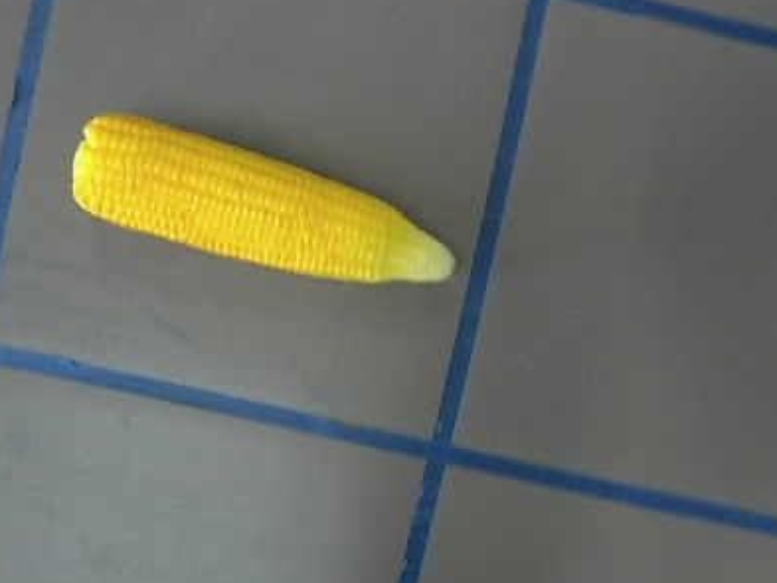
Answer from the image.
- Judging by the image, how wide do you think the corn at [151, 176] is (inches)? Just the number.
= 1.9
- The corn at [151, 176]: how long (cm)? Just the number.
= 18.2
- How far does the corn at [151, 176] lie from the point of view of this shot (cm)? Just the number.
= 41.6
